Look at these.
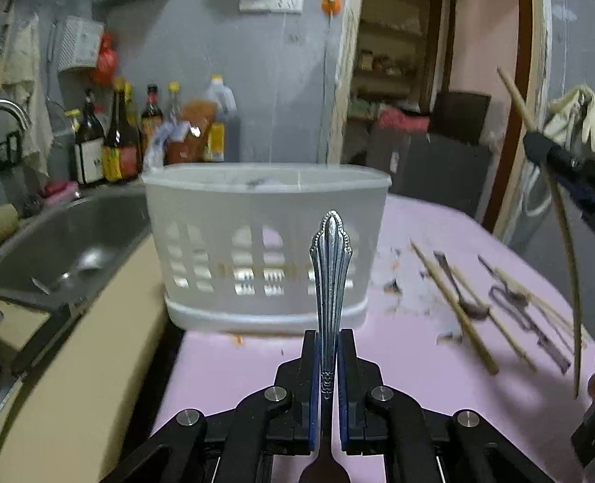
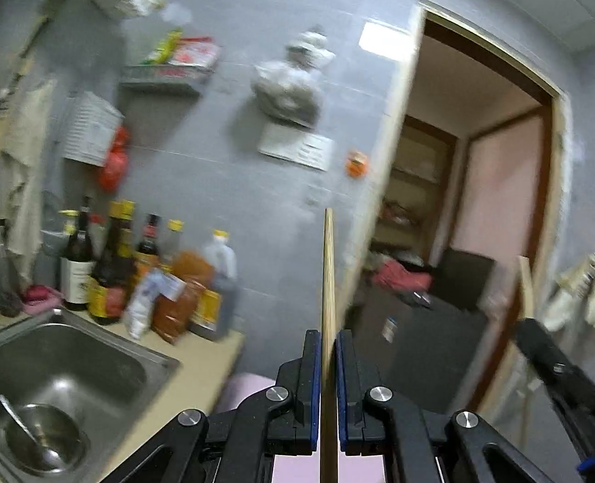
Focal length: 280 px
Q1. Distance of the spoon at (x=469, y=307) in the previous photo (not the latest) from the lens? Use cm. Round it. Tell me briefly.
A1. Maybe 26 cm.

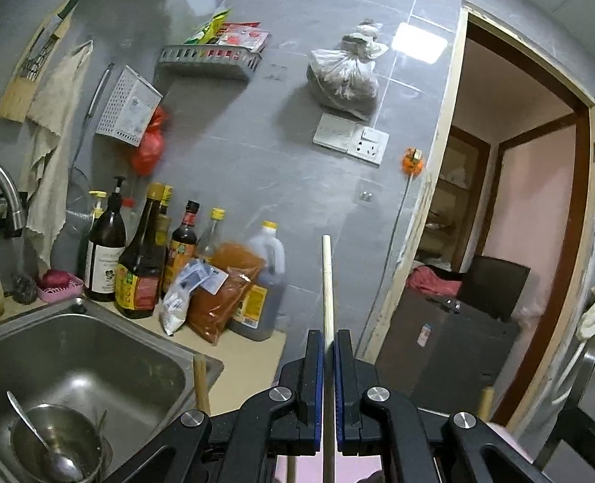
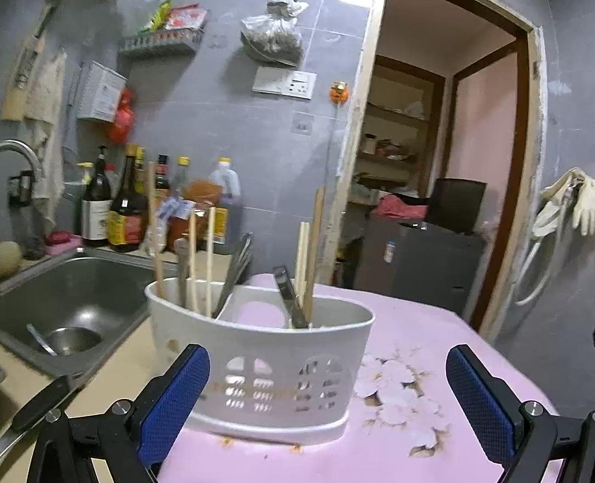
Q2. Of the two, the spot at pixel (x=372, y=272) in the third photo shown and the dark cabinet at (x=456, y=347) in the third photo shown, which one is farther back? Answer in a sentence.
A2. It's the dark cabinet at (x=456, y=347) in the third photo shown.

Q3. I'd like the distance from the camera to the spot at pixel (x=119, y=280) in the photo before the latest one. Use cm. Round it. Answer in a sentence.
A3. The spot at pixel (x=119, y=280) in the photo before the latest one sits about 48 cm away.

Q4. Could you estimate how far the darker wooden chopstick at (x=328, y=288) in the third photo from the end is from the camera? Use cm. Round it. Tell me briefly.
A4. Estimated at 15 cm.

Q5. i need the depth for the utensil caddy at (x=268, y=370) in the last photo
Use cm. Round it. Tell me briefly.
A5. Maybe 19 cm.

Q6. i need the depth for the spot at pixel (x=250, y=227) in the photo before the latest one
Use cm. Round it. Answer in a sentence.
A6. I'd say 68 cm.

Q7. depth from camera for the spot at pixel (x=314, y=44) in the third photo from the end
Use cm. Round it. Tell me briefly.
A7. 61 cm or so.

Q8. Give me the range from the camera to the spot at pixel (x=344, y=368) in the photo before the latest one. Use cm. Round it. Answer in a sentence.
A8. That's 9 cm.

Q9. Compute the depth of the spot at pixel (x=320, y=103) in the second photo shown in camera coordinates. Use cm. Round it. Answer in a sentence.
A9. Its depth is about 64 cm.

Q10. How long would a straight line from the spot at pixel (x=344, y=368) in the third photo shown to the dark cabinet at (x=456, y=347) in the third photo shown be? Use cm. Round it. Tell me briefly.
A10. Roughly 119 cm.

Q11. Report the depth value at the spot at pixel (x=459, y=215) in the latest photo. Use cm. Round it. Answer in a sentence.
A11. I'd estimate 135 cm.

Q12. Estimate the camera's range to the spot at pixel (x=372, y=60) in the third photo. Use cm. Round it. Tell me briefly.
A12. Depth: 57 cm.

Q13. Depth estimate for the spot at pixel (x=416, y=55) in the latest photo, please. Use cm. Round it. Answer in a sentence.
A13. That's 176 cm.

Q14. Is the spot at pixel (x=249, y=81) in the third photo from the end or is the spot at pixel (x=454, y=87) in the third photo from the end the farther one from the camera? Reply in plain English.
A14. Probably the spot at pixel (x=454, y=87) in the third photo from the end.

